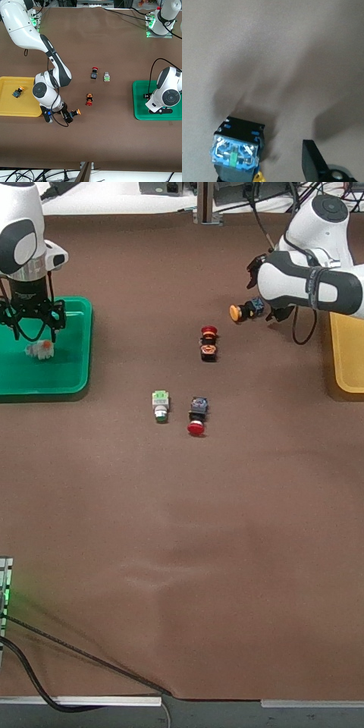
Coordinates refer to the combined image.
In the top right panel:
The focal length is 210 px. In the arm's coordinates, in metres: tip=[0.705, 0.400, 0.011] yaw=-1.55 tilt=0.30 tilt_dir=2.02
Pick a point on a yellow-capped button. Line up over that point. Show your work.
Yellow-capped button: pixel (238, 151)
Going straight down, the gripper lands at: (242, 144)
Gap right in the picture: about 0.004 m
Gap up in the picture: about 0.009 m (measured in the arm's xy plane; from this camera angle, the point appears below the landing spot)
Picture right, in the arm's axes = (cos(yaw), sin(yaw)) = (cos(-1.55), sin(-1.55)) = (0.021, -1.000)
Picture up, in the arm's axes = (-sin(yaw), cos(yaw)) = (1.000, 0.021)
Move = gap right * picture right + gap up * picture up = 0.004 * (0.021, -1.000) + 0.009 * (1.000, 0.021) = (0.009, -0.004) m
New position = tip + move = (0.705, 0.400) + (0.009, -0.004) = (0.714, 0.396) m
Distance to move = sqrt(0.009^2 + (-0.004)^2) = 0.010 m
Lined up before moving (within 0.02 m)? 0.010 < 0.02, so yes
